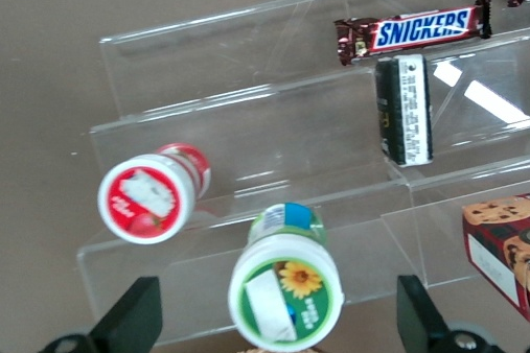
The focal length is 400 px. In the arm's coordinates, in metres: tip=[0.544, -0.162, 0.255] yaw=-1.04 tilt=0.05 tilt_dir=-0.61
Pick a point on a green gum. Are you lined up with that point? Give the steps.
Green gum: at (285, 293)
Where the gripper would land: (282, 242)
Error right in the image ≈ 0.000 m
Error up in the image ≈ -0.022 m
Image right, in the arm's axes = (cos(yaw), sin(yaw)) = (cos(-1.04), sin(-1.04)) = (0.506, -0.862)
Image up, in the arm's axes = (-sin(yaw), cos(yaw)) = (0.862, 0.506)
Move = error right × image right + error up × image up = 0.000 × (0.506, -0.862) + (-0.022) × (0.862, 0.506) = (-0.019, -0.011) m
Goal = tip + move = (0.544, -0.162) + (-0.019, -0.011) = (0.525, -0.173) m
Distance to move = √((-0.019)² + (-0.011)²) = 0.022 m
Lined up (within 0.02 m)? 0.022 ≥ 0.02, so no
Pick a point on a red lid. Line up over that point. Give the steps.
Red lid: at (146, 197)
Where the gripper would land: (282, 242)
Error right in the image ≈ -0.084 m
Error up in the image ≈ 0.011 m
Image right, in the arm's axes = (cos(yaw), sin(yaw)) = (cos(-1.04), sin(-1.04)) = (0.506, -0.862)
Image up, in the arm's axes = (-sin(yaw), cos(yaw)) = (0.862, 0.506)
Move = error right × image right + error up × image up = -0.084 × (0.506, -0.862) + 0.011 × (0.862, 0.506) = (-0.033, 0.078) m
Goal = tip + move = (0.544, -0.162) + (-0.033, 0.078) = (0.511, -0.084) m
Distance to move = √((-0.033)² + 0.078²) = 0.085 m
Lined up already (within 0.02 m)? 0.085 ≥ 0.02, so no
